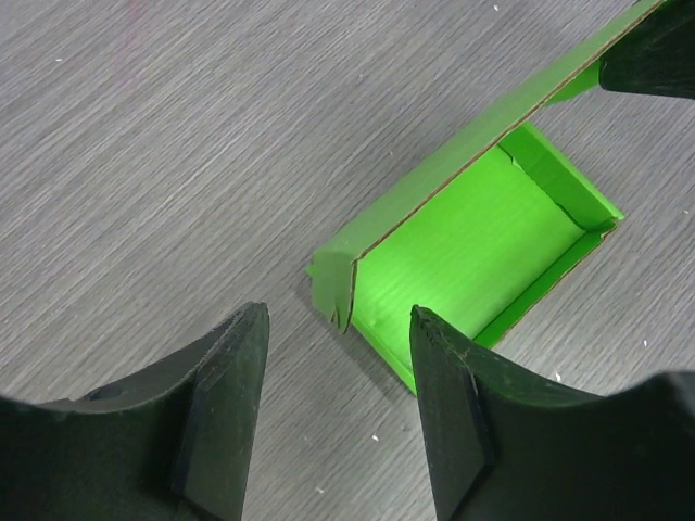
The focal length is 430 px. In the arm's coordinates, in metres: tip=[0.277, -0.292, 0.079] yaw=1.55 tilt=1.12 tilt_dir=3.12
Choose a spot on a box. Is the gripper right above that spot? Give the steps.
Box: at (471, 238)
Where the gripper would land: (338, 330)
Error right in the picture ≈ 0.068 m
Error up in the picture ≈ 0.047 m
Picture right, in the arm's axes = (cos(yaw), sin(yaw)) = (cos(1.55), sin(1.55)) = (0.021, 1.000)
Picture up, in the arm's axes = (-sin(yaw), cos(yaw)) = (-1.000, 0.021)
Move = error right * picture right + error up * picture up = 0.068 * (0.021, 1.000) + 0.047 * (-1.000, 0.021) = (-0.046, 0.069) m
Goal = tip + move = (0.277, -0.292) + (-0.046, 0.069) = (0.231, -0.223) m
Distance to move = sqrt((-0.046)^2 + 0.069^2) = 0.083 m
Lined up (within 0.02 m)? 0.083 >= 0.02, so no
